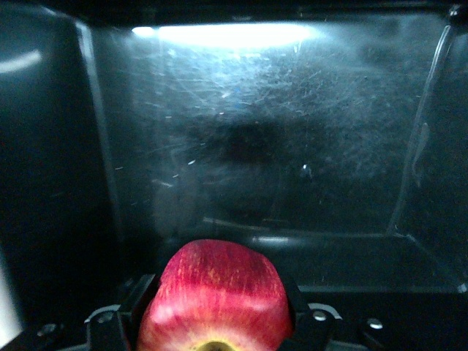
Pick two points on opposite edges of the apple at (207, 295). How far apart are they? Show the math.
Actual size ≈ 5.6 cm
Endpoints: (156, 295), (286, 295)
Apparent size = 286 - 156 = 130 px
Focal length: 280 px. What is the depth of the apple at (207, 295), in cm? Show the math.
Depth = focal length · actual size / apparent size = 280 · 5.6 / 130 = 12.1 cm
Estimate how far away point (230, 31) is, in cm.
17.8
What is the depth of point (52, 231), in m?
0.161
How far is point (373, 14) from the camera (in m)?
0.173
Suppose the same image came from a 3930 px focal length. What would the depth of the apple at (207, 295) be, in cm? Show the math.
Depth = focal length · actual size / apparent size = 3930 · 5.6 / 130 = 169.3 cm
